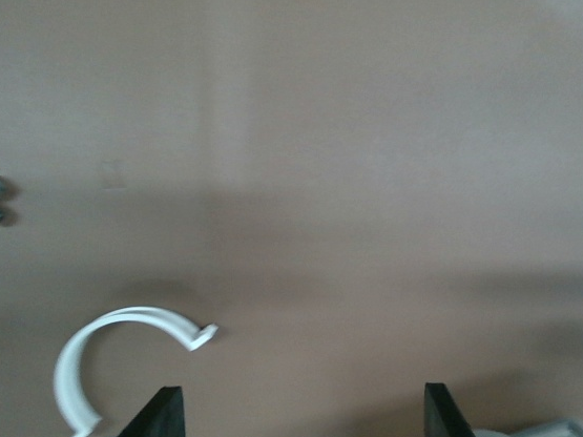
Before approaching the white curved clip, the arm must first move 264 mm left and 154 mm down.
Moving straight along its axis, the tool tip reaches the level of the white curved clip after 262 mm.
